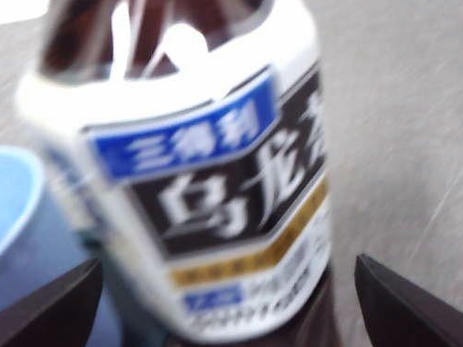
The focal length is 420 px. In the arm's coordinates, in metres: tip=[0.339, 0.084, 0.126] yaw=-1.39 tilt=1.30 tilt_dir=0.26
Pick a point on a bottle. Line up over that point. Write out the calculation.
Bottle: at (202, 162)
Spot straight below the gripper: (231, 269)
Error right in the image ≈ 0.010 m (measured in the arm's xy plane; from this camera angle, the point appears left of the landing spot)
Error up in the image ≈ -0.021 m (measured in the arm's xy plane; from this camera angle, the point appears above the landing spot)
Image right, in the arm's axes = (cos(yaw), sin(yaw)) = (cos(-1.39), sin(-1.39)) = (0.180, -0.984)
Image up, in the arm's axes = (-sin(yaw), cos(yaw)) = (0.984, 0.180)
Move = error right × image right + error up × image up = 0.010 × (0.180, -0.984) + (-0.021) × (0.984, 0.180) = (-0.019, -0.014) m
Target = tip + move = (0.339, 0.084) + (-0.019, -0.014) = (0.320, 0.070) m
Length of the move = √((-0.019)² + (-0.014)²) = 0.024 m
Lined up to begin with (within 0.02 m)? 0.024 ≥ 0.02, so no
